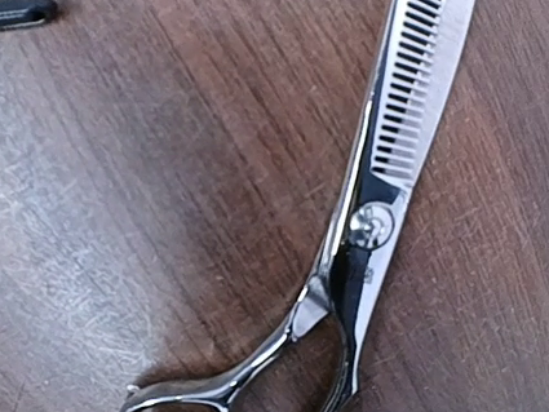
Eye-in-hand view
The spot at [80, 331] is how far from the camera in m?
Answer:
0.088 meters.
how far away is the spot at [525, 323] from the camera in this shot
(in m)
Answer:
The depth is 0.093 meters.
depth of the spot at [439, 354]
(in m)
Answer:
The camera is 0.093 meters from the spot at [439, 354].
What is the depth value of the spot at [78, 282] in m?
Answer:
0.086 meters, roughly.
